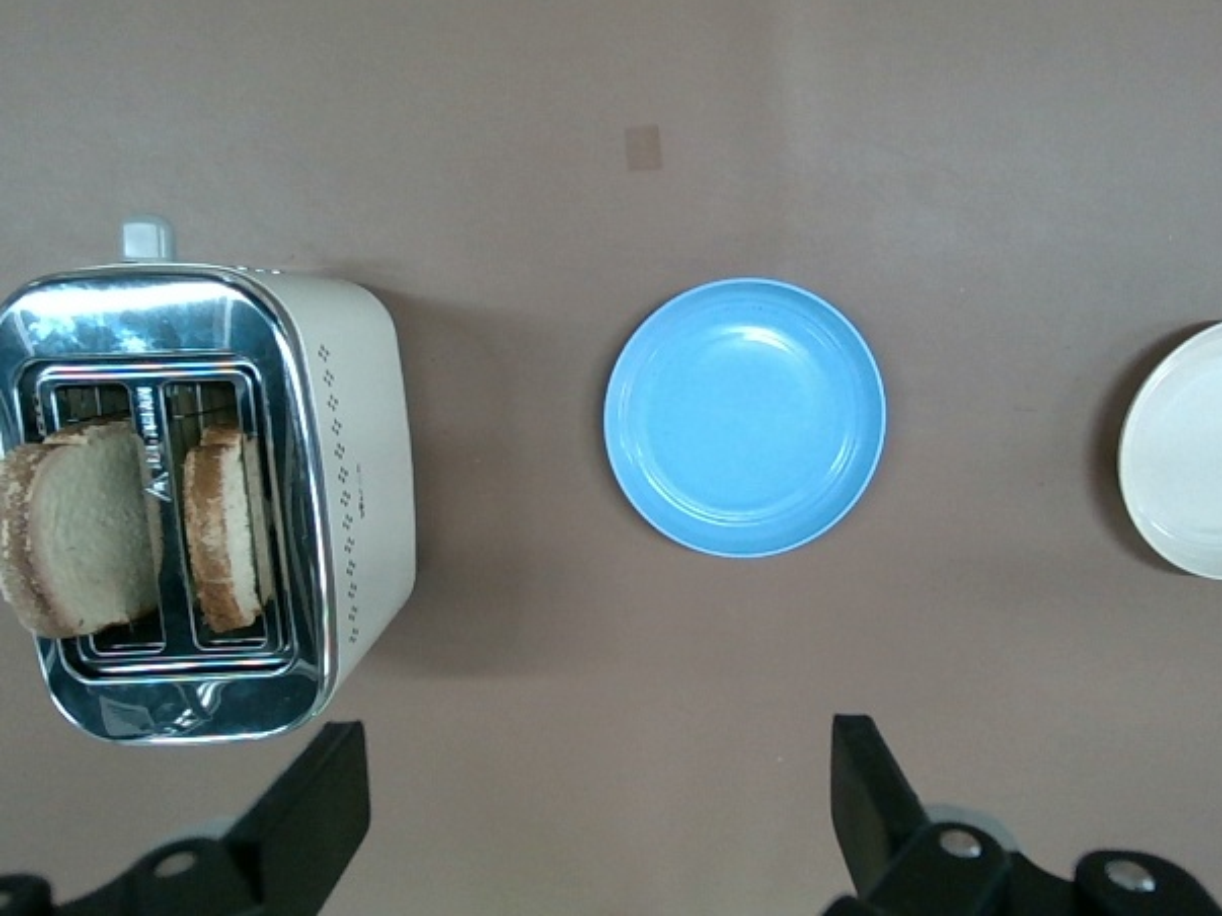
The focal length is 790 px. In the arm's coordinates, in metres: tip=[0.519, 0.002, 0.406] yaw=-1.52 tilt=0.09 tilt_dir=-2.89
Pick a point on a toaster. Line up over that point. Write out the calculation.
Toaster: at (173, 347)
Where the gripper would land: (630, 426)
Gap right in the image ≈ -0.217 m
Gap up in the image ≈ 0.072 m
Image right, in the arm's axes = (cos(yaw), sin(yaw)) = (cos(-1.52), sin(-1.52)) = (0.051, -0.999)
Image up, in the arm's axes = (-sin(yaw), cos(yaw)) = (0.999, 0.051)
Move = gap right × image right + gap up × image up = -0.217 × (0.051, -0.999) + 0.072 × (0.999, 0.051) = (0.061, 0.220) m
Target = tip + move = (0.519, 0.002) + (0.061, 0.220) = (0.580, 0.222) m
Length of the move = √(0.061² + 0.220²) = 0.228 m
Already lined up (within 0.02 m)? 0.228 ≥ 0.02, so no
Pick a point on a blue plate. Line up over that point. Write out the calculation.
Blue plate: at (744, 408)
Where the gripper would land: (630, 426)
Gap right in the image ≈ 0.083 m
Gap up in the image ≈ 0.010 m
Image right, in the arm's axes = (cos(yaw), sin(yaw)) = (cos(-1.52), sin(-1.52)) = (0.051, -0.999)
Image up, in the arm's axes = (-sin(yaw), cos(yaw)) = (0.999, 0.051)
Move = gap right × image right + gap up × image up = 0.083 × (0.051, -0.999) + 0.010 × (0.999, 0.051) = (0.014, -0.082) m
Target = tip + move = (0.519, 0.002) + (0.014, -0.082) = (0.533, -0.080) m
Length of the move = √(0.014² + (-0.082)²) = 0.083 m
Already lined up (within 0.02 m)? 0.083 ≥ 0.02, so no
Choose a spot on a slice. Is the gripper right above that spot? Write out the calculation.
Slice: at (78, 519)
Where the gripper would land: (630, 426)
Gap right in the image ≈ -0.261 m
Gap up in the image ≈ -0.007 m
Image right, in the arm's axes = (cos(yaw), sin(yaw)) = (cos(-1.52), sin(-1.52)) = (0.051, -0.999)
Image up, in the arm's axes = (-sin(yaw), cos(yaw)) = (0.999, 0.051)
Move = gap right × image right + gap up × image up = -0.261 × (0.051, -0.999) + (-0.007) × (0.999, 0.051) = (-0.020, 0.260) m
Target = tip + move = (0.519, 0.002) + (-0.020, 0.260) = (0.499, 0.262) m
Length of the move = √((-0.020)² + 0.260²) = 0.261 m
Lined up (within 0.02 m)? 0.261 ≥ 0.02, so no
